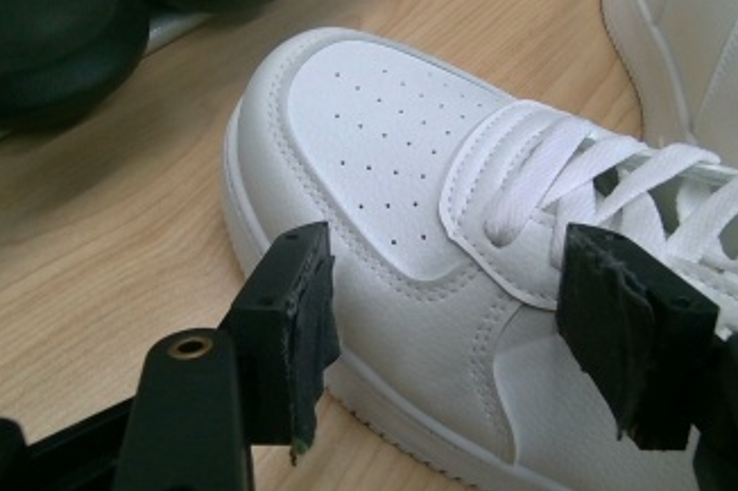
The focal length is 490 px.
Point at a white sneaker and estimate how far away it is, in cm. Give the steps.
Pixel: (379, 145)
Opposite edges: (493, 490), (591, 125)
Span in pixels = √((591 - 493)² + (490 - 125)²) = 378 px
Actual span ≈ 10.2 cm
Distance = focal length × actual span / span in pixels = 490 × 10.2 / 378 = 13.2 cm
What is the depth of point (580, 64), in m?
0.26
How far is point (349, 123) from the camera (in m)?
0.13
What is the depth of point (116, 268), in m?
0.16
